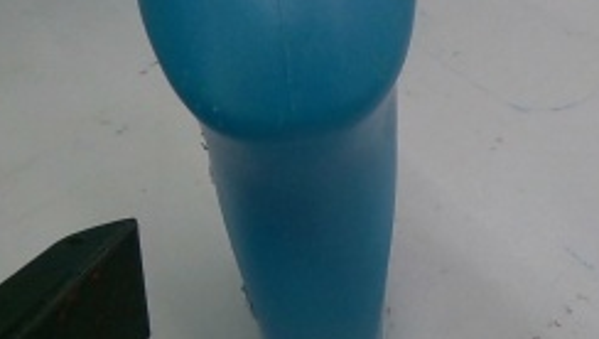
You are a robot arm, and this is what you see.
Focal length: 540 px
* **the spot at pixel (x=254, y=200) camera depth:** 110 mm
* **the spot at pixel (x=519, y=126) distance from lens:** 281 mm
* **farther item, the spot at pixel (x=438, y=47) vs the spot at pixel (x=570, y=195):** The spot at pixel (x=438, y=47)
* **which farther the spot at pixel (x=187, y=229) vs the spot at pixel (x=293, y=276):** The spot at pixel (x=187, y=229)
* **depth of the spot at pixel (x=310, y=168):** 100 mm
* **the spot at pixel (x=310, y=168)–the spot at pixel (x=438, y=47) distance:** 260 mm
